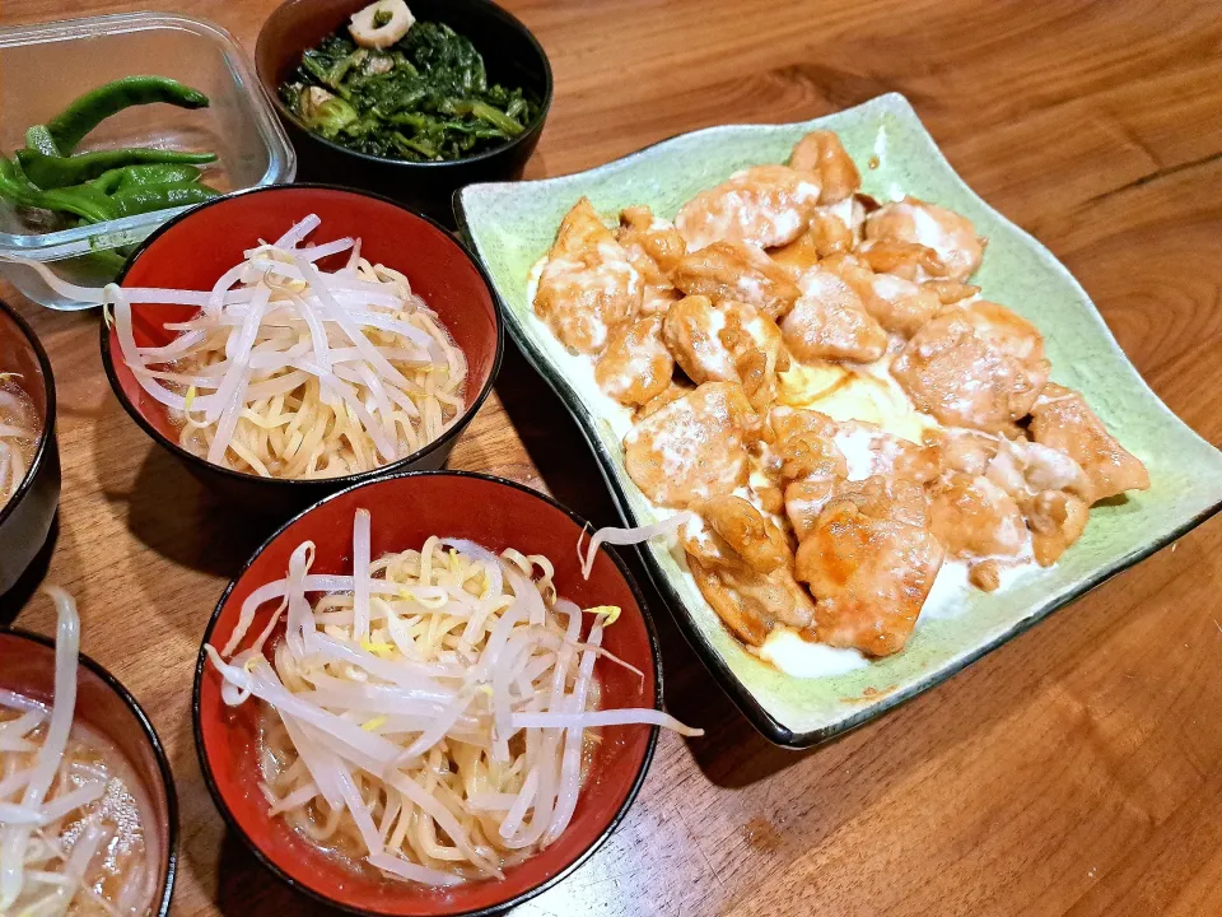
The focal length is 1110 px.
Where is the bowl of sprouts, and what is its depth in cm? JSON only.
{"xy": [301, 343], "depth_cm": 31.0}
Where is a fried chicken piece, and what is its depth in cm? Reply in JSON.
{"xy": [870, 564], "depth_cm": 33.0}
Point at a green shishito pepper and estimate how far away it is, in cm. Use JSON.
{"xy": [96, 164], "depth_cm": 35.4}
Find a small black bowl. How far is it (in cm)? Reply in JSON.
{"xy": [273, 215], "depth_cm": 32.2}
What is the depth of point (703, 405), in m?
0.348
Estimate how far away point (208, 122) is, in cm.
39.0
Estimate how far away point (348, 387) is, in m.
0.307
